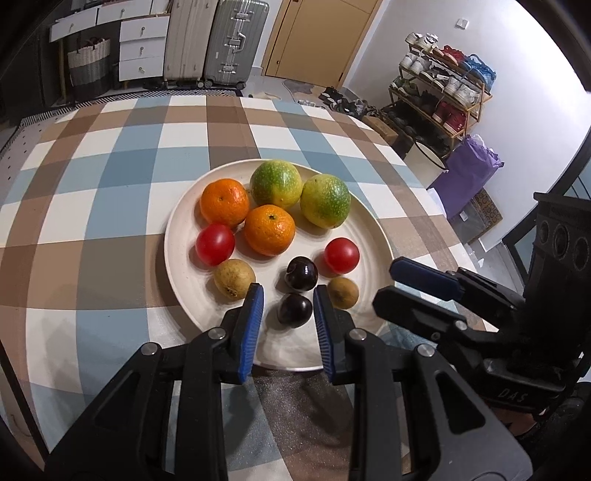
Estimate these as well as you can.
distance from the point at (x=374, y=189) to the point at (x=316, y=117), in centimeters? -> 21.1 centimeters
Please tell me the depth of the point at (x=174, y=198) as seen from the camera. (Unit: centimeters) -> 20.2 centimeters
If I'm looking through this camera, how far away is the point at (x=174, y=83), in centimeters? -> 125.7 centimeters
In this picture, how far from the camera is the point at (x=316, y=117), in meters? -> 0.421 meters
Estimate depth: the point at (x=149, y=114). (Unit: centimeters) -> 27.4 centimeters
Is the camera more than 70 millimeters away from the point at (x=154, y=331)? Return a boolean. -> true
